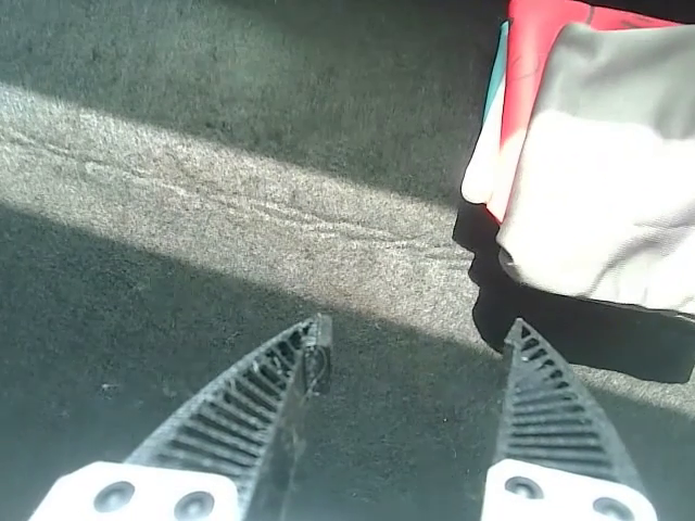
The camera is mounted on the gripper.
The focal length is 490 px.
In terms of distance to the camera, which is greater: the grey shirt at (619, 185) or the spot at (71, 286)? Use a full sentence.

Seen from the camera, of the grey shirt at (619, 185) and the spot at (71, 286) the further one is the spot at (71, 286).

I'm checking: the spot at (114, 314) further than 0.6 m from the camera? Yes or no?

No.

